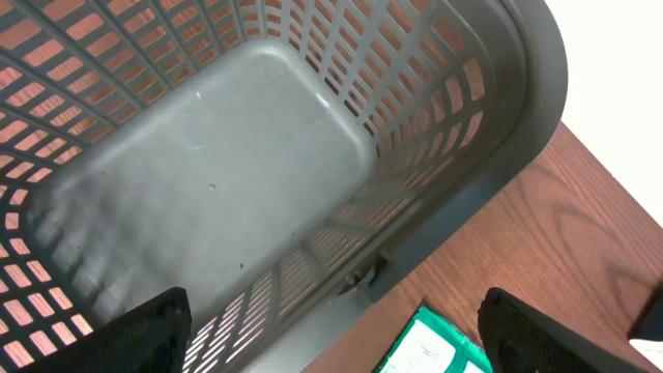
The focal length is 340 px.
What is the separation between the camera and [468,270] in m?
0.438

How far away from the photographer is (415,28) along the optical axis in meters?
0.278

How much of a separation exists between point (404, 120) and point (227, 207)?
8.99 inches

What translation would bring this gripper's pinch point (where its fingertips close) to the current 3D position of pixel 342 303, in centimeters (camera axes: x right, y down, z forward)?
(0.5, 1.9, 5.7)

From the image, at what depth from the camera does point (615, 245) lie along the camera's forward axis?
18.29 inches

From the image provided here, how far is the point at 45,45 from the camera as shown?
10.45 inches

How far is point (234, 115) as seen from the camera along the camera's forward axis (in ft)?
1.370

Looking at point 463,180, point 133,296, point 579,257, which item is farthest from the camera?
point 579,257

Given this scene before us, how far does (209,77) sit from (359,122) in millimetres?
195

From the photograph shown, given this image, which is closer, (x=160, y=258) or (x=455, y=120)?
(x=455, y=120)

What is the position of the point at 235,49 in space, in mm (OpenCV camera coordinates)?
(-121, -170, 414)

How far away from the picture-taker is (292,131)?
16.76 inches

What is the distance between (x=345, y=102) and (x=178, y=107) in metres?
0.205

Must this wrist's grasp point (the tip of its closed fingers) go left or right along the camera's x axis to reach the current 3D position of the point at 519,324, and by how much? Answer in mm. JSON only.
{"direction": "right", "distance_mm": 43}

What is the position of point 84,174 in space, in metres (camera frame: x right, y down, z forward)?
(-0.289, -0.014, 0.386)

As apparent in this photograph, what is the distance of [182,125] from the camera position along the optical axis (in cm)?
40.7

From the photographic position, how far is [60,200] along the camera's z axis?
379 mm

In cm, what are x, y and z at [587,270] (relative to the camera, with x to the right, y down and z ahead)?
(34.7, 11.5, 45.5)

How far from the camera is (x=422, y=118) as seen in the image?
13.16 inches

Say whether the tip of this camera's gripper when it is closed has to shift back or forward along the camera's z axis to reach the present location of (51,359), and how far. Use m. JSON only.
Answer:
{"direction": "back", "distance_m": 0.038}

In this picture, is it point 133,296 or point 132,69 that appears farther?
point 133,296

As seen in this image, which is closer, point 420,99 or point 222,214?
point 420,99

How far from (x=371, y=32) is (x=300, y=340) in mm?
277

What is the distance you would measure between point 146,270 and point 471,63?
39.2cm

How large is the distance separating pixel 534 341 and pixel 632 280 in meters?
0.545

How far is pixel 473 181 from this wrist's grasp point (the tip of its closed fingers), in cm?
11.0

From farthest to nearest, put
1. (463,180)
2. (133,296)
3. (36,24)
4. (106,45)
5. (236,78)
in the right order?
(236,78)
(133,296)
(106,45)
(36,24)
(463,180)
